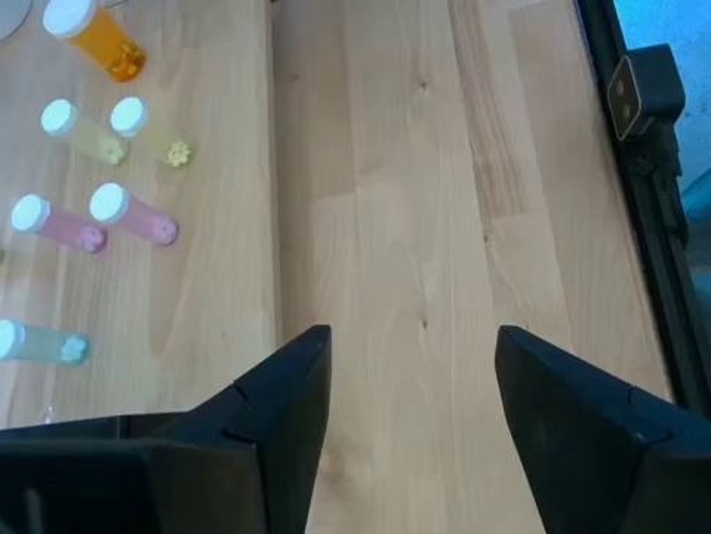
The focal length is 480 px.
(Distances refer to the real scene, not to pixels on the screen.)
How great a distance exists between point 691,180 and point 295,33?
1.034 meters

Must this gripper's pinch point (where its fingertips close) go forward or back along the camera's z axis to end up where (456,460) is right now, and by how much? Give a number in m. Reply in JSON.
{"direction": "forward", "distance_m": 0.200}

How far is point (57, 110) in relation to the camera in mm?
358

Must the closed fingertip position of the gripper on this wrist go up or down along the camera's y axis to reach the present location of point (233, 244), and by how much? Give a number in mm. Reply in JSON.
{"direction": "up", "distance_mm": 37}

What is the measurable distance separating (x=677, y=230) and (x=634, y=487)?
31.1 centimetres

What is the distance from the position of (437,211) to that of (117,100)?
30.5 cm

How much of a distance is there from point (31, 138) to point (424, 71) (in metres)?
0.426

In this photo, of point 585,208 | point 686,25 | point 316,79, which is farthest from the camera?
point 686,25

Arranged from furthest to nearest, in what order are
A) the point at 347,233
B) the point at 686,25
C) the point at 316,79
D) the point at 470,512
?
the point at 686,25, the point at 316,79, the point at 347,233, the point at 470,512

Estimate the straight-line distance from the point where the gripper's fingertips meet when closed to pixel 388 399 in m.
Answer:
0.236

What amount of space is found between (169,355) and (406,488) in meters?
0.188

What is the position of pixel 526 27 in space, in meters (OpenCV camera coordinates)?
(0.139, -0.195, 0.386)

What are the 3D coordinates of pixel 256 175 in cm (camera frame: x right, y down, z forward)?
(-7.4, -6.9, 36.5)

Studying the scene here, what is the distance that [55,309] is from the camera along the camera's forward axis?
38.9 cm

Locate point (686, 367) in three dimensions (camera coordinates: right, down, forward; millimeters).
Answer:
(203, 61, 285)

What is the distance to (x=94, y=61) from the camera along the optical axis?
420mm

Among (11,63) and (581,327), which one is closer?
(581,327)

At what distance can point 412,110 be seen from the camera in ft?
1.291

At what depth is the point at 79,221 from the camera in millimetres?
377

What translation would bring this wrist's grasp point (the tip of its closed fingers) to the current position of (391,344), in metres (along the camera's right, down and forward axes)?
(0.013, 0.036, 0.234)

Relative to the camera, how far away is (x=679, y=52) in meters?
1.169

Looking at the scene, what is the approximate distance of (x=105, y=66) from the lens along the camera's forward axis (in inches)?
16.73

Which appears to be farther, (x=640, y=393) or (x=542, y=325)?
(x=542, y=325)

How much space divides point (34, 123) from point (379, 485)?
0.521 meters

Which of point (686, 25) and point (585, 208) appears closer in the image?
point (585, 208)

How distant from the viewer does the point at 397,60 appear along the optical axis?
41.2 cm

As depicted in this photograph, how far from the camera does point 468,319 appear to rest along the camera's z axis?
0.332m
